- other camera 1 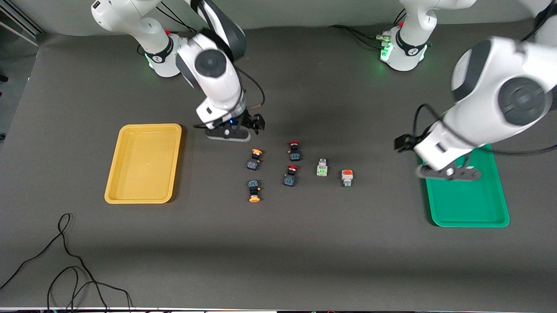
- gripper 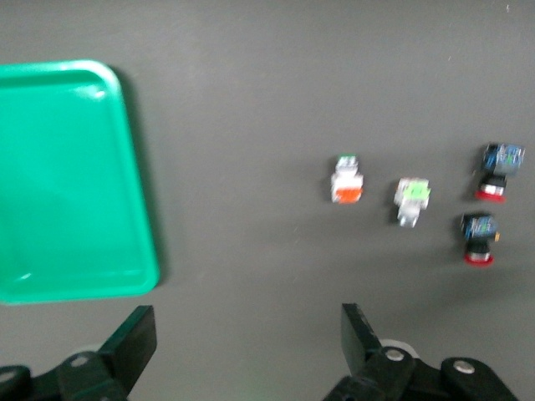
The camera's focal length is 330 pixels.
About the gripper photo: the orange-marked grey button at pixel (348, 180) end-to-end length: 0.067 m.
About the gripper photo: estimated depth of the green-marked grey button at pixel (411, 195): 0.447 m.
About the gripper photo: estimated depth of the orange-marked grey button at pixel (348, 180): 0.442 m.
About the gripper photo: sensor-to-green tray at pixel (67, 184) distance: 0.467 m.
